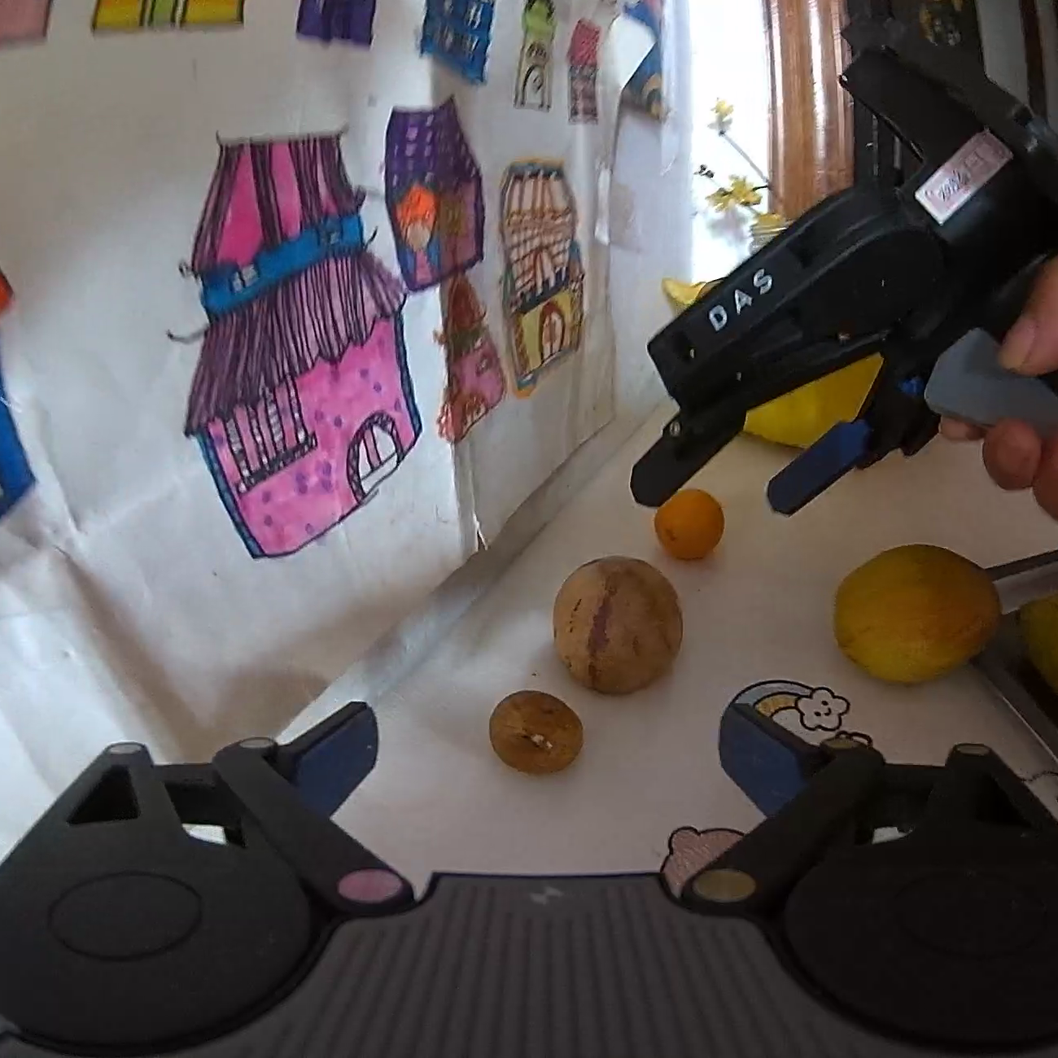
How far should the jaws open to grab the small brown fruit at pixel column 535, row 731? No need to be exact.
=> 29 mm
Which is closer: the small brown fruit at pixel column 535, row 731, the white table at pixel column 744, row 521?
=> the small brown fruit
